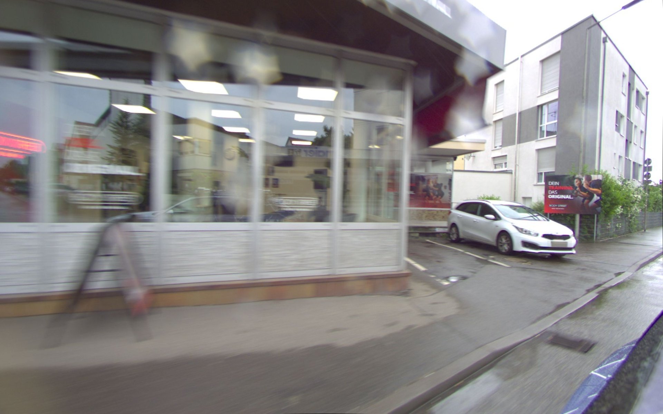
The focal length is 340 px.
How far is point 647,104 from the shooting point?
3033cm

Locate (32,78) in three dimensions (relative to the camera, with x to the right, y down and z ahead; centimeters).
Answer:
(-295, -121, 344)

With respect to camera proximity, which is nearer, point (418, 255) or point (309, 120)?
point (309, 120)

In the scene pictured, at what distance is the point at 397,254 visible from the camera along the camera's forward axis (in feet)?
27.5

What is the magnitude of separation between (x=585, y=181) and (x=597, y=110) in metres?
9.39

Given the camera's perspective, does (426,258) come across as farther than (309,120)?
Yes

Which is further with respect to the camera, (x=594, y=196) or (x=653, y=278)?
(x=594, y=196)

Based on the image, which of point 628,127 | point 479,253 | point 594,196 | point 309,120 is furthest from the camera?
point 628,127

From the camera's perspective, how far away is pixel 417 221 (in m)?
15.0

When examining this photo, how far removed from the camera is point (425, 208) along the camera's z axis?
1578cm

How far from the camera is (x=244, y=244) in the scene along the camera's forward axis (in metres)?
4.26

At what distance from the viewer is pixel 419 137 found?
773cm

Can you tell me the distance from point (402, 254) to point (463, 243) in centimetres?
380

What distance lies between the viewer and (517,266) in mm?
7680

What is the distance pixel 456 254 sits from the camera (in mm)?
8967

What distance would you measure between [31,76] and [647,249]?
15480mm

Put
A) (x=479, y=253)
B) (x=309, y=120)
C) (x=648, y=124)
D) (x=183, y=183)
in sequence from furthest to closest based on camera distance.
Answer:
(x=648, y=124), (x=479, y=253), (x=183, y=183), (x=309, y=120)

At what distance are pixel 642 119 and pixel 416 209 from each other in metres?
26.0

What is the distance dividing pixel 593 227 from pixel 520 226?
9020 millimetres

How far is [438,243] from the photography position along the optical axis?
11.0m

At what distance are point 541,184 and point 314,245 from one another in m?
23.0

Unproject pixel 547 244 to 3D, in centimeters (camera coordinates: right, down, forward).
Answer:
(547, 99, 852)

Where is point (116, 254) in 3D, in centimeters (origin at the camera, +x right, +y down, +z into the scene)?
(-187, 44, 306)
